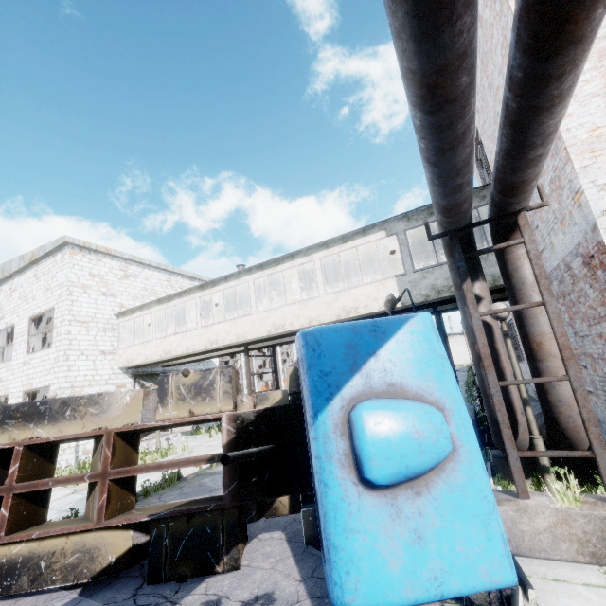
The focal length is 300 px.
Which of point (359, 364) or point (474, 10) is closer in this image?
point (474, 10)

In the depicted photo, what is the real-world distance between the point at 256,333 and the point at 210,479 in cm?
534

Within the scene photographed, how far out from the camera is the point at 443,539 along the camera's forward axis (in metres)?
2.87

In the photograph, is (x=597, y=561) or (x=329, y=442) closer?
(x=329, y=442)

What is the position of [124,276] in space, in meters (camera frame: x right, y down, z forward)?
(-10.75, -1.57, 18.25)

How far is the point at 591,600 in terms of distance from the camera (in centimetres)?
322

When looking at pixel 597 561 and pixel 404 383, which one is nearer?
pixel 404 383

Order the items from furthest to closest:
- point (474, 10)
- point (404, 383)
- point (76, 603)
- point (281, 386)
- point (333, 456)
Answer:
1. point (281, 386)
2. point (76, 603)
3. point (404, 383)
4. point (333, 456)
5. point (474, 10)

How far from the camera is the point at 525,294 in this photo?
5.34 metres

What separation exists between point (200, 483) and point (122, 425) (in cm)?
514

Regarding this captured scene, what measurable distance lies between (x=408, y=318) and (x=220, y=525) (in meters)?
4.35

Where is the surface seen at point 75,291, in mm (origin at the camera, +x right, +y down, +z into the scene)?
(-11790, -613, 15688)

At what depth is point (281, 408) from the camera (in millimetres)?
5414

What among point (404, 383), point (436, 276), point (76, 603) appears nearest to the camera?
point (404, 383)

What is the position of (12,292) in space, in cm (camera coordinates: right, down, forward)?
(-1769, -66, 1847)

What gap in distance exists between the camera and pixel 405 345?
3.63 metres

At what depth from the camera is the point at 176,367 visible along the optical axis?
20.0m

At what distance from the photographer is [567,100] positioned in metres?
2.85

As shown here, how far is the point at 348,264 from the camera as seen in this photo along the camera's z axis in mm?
14719

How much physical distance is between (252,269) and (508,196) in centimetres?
1016

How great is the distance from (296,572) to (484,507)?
9.69 ft

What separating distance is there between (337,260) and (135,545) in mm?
12058

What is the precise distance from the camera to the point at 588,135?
197 inches
